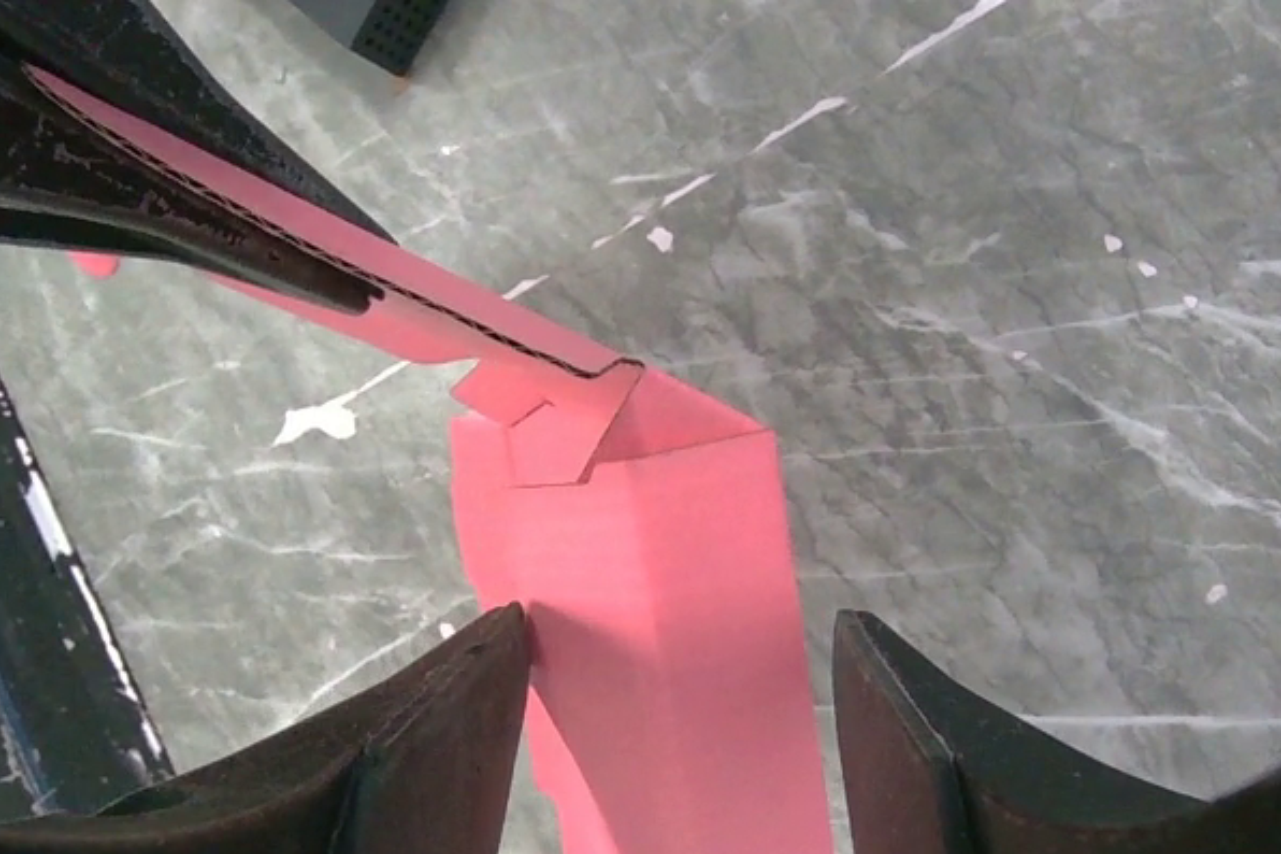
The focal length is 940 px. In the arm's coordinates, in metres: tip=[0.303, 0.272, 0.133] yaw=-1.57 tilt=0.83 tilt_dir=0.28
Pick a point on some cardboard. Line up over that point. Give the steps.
Cardboard: at (622, 521)
Going straight down, the gripper lands at: (681, 629)
Error right in the picture ≈ -0.004 m
Error up in the picture ≈ 0.019 m
Picture right, in the arm's axes = (cos(yaw), sin(yaw)) = (cos(-1.57), sin(-1.57)) = (0.001, -1.000)
Picture up, in the arm's axes = (-sin(yaw), cos(yaw)) = (1.000, 0.001)
Move = error right × picture right + error up × picture up = -0.004 × (0.001, -1.000) + 0.019 × (1.000, 0.001) = (0.019, 0.004) m
Goal = tip + move = (0.303, 0.272) + (0.019, 0.004) = (0.322, 0.276) m
Distance to move = √(0.019² + 0.004²) = 0.019 m
Lined up before moving (within 0.02 m)? 0.019 < 0.02, so yes
